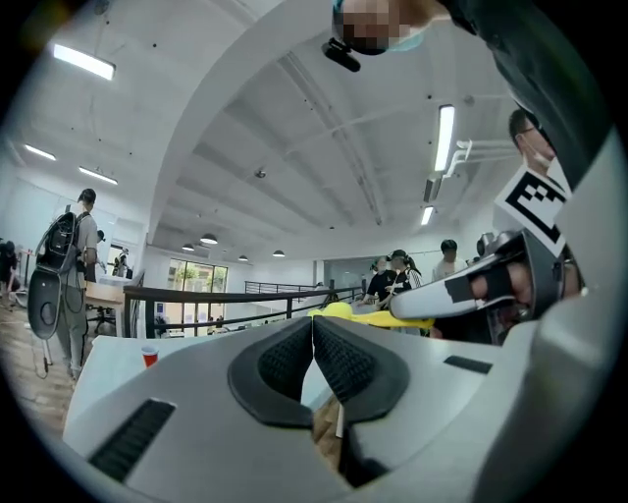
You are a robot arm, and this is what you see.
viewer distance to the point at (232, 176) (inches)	129.5
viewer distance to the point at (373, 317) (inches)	5.4
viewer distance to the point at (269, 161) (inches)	115.6
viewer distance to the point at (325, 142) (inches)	94.3
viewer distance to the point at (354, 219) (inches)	226.9
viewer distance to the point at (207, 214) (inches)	187.5
